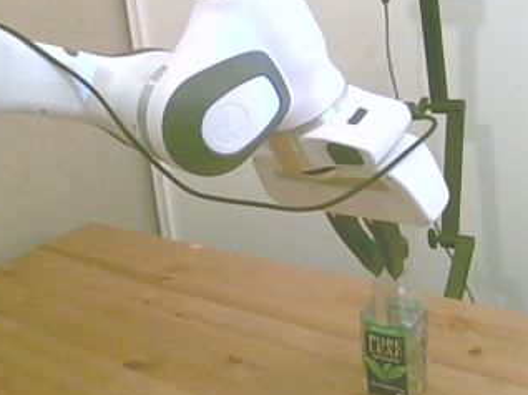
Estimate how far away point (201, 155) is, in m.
0.49
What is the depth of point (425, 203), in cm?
52.5
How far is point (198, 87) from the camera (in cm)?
47.8
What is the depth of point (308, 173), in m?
0.59
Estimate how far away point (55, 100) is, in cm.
54.9
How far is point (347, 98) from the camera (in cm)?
54.8
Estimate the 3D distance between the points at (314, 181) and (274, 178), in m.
0.06
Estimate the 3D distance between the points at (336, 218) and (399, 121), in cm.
15.5
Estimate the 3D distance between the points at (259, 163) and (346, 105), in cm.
13.8
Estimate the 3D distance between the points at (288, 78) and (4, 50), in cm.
22.1
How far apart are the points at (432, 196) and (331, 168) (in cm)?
8.7
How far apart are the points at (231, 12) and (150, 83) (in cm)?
8.4
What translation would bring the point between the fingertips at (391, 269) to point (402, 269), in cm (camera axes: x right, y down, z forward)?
0.3, -0.5, -2.6
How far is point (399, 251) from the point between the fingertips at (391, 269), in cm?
4.5
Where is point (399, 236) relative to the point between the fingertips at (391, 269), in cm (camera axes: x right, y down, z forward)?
-0.5, -3.9, -4.3
